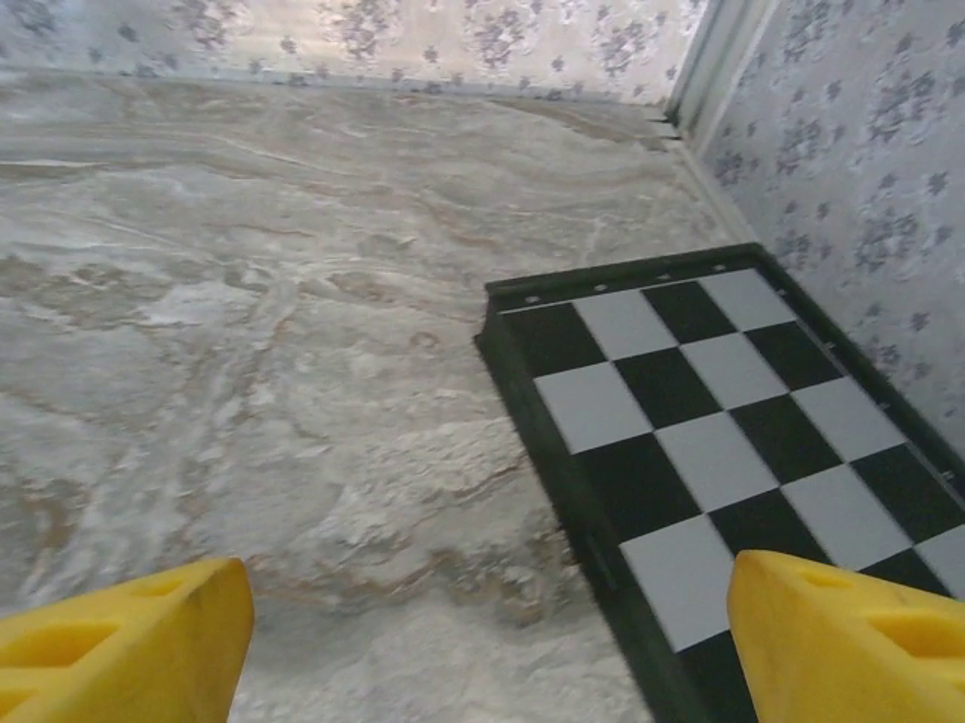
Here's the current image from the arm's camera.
TCP lateral offset to the checkerboard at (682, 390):
right: 90 millimetres
forward gap from the jaw tips along the tool axis to the checkerboard:
169 millimetres
